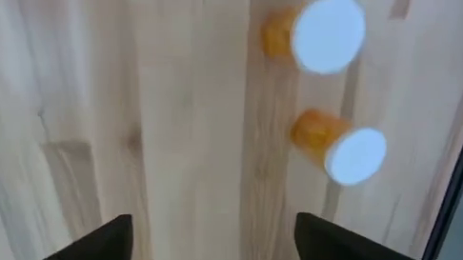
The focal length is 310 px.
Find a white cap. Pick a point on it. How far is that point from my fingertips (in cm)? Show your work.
Where the fingertips would meet: pixel (214, 229), depth ≈ 11.0 cm
White cap: pixel (357, 152), depth ≈ 21.6 cm
Forward = object depth - fingertip depth = 21.6 - 11.0 = 10.6 cm
Right of the fingertips ≈ 11.1 cm
Down from the fingertips ≈ -3.5 cm
Distance = sqrt(forward^2 + right^2 + down^2) = sqrt(10.6^2 + 11.1^2 + (-3.5)^2) = 15.7 cm
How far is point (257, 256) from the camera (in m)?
0.33
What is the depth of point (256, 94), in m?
0.26
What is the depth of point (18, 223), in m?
0.28
